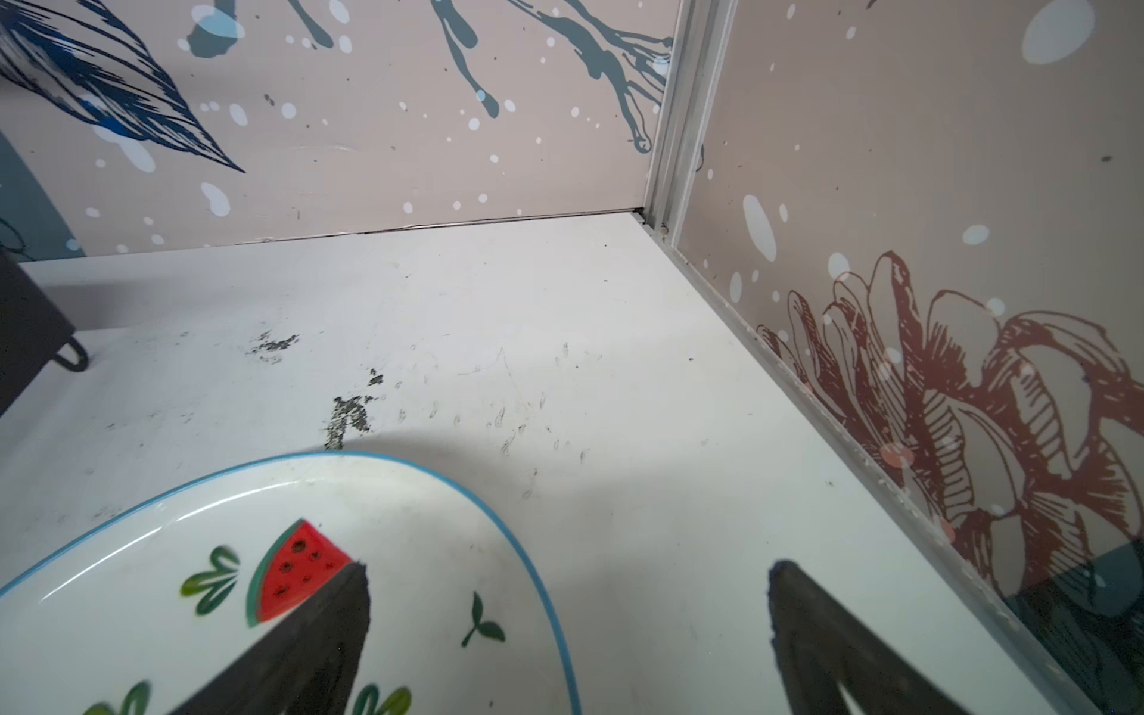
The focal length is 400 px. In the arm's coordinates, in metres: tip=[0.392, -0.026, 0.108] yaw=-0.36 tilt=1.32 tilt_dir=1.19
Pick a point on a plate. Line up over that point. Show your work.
Plate: pixel (145, 609)
Spot straight below the gripper: (555, 659)
Gap right in the image: about -0.149 m
Gap up in the image: about 0.016 m
Image right, in the arm's axes = (cos(yaw), sin(yaw)) = (cos(-0.36), sin(-0.36)) = (0.936, -0.352)
Image up, in the arm's axes = (-sin(yaw), cos(yaw)) = (0.352, 0.936)
Move = gap right * image right + gap up * image up = -0.149 * (0.936, -0.352) + 0.016 * (0.352, 0.936) = (-0.134, 0.067) m
Target = tip + move = (0.392, -0.026) + (-0.134, 0.067) = (0.258, 0.041) m
Distance to move = sqrt((-0.134)^2 + 0.067^2) = 0.150 m
Lined up before the move (within 0.02 m)? 0.150 >= 0.02, so no
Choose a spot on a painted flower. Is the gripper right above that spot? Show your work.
Painted flower: pixel (998, 415)
Spot straight below the gripper: (555, 659)
Gap right in the image: about 0.245 m
Gap up in the image: about 0.104 m
Image right, in the arm's axes = (cos(yaw), sin(yaw)) = (cos(-0.36), sin(-0.36)) = (0.936, -0.352)
Image up, in the arm's axes = (-sin(yaw), cos(yaw)) = (0.352, 0.936)
Move = gap right * image right + gap up * image up = 0.245 * (0.936, -0.352) + 0.104 * (0.352, 0.936) = (0.266, 0.011) m
Target = tip + move = (0.392, -0.026) + (0.266, 0.011) = (0.658, -0.015) m
Distance to move = sqrt(0.266^2 + 0.011^2) = 0.266 m
Lined up (within 0.02 m)? 0.266 >= 0.02, so no
